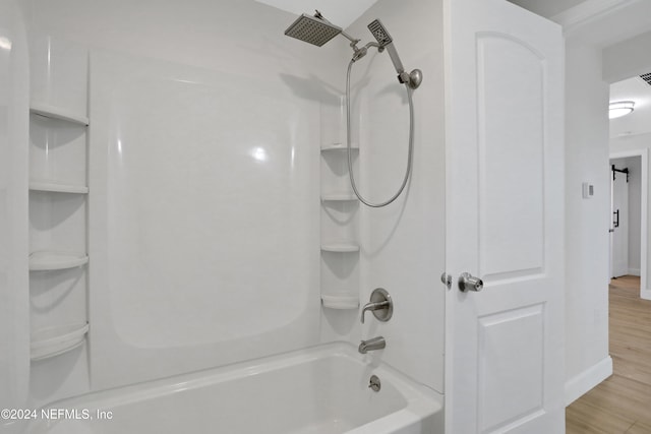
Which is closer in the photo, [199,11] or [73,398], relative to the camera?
[73,398]

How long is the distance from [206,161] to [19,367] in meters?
1.01

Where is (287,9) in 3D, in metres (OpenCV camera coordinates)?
(-0.21, -1.15, 1.76)

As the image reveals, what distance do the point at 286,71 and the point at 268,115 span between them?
29 centimetres

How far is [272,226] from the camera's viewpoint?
171 cm

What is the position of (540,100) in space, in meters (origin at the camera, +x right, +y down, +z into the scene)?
(0.93, -0.51, 1.38)

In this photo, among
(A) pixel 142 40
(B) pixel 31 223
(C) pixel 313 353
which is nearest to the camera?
(B) pixel 31 223

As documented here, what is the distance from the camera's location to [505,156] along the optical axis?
4.15 feet

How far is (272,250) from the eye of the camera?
1.70m

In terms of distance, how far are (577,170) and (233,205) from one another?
2072 mm

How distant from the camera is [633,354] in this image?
8.82ft

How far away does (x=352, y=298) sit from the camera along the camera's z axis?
5.97 ft

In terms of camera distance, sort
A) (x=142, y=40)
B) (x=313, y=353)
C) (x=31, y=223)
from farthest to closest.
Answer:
(x=313, y=353) → (x=142, y=40) → (x=31, y=223)

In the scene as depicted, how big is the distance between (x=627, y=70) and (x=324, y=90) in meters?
1.96

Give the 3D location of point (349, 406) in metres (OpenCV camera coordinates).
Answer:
(0.13, 1.01, 1.69)

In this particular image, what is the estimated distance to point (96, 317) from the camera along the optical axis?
1.31 meters

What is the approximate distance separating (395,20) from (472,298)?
1382mm

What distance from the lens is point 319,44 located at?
1.58m

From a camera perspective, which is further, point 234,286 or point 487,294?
point 234,286

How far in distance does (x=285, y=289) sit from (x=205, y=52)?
1.27 m

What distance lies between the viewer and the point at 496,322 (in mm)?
1251

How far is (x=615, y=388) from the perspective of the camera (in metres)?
2.17

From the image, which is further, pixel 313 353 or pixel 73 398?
pixel 313 353
